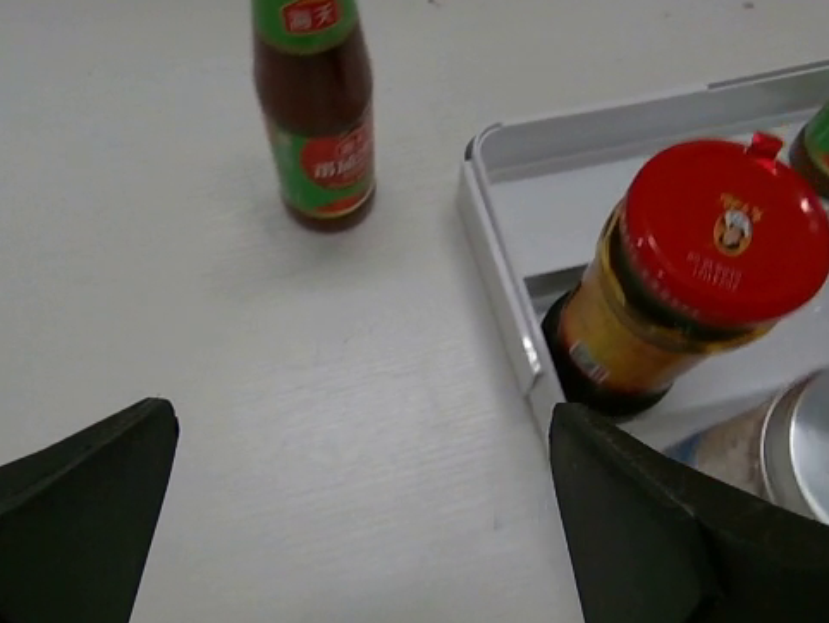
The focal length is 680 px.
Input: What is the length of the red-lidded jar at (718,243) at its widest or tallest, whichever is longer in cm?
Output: 12.0 cm
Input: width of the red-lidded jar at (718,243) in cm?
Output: 6.2 cm
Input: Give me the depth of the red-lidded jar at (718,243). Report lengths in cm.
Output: 20.7 cm
